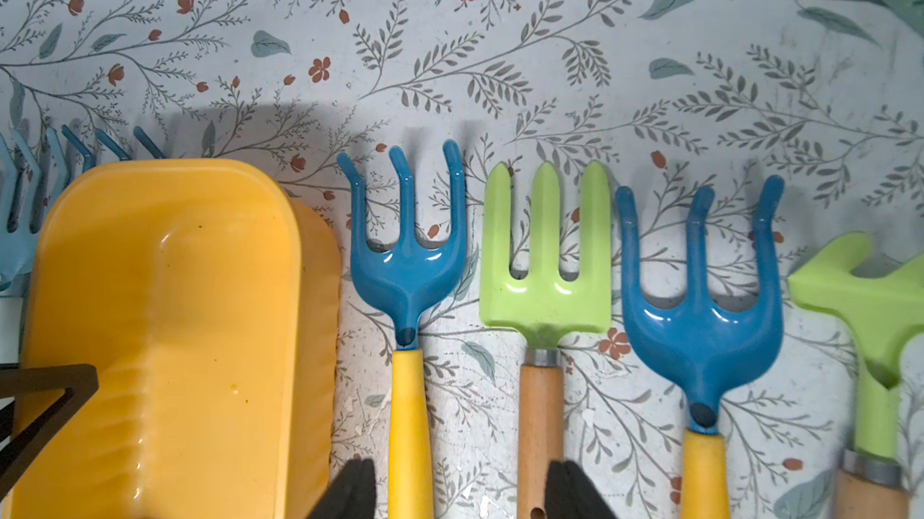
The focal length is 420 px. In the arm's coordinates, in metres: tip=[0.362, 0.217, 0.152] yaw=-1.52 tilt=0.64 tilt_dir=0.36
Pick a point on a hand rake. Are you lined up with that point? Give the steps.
Hand rake: pixel (711, 349)
Going straight down, the gripper lands at: (521, 387)
Error right in the picture ≈ 0.095 m
Error up in the picture ≈ 0.020 m
Picture right, in the arm's axes = (cos(yaw), sin(yaw)) = (cos(-1.52), sin(-1.52)) = (0.051, -0.999)
Picture up, in the arm's axes = (-sin(yaw), cos(yaw)) = (0.999, 0.051)
Move = error right · picture right + error up · picture up = 0.095 · (0.051, -0.999) + 0.020 · (0.999, 0.051) = (0.025, -0.094) m
Goal = tip + move = (0.362, 0.217) + (0.025, -0.094) = (0.387, 0.123) m
Distance to move = √(0.025² + (-0.094)²) = 0.097 m
Lined up (within 0.02 m)? 0.097 ≥ 0.02, so no
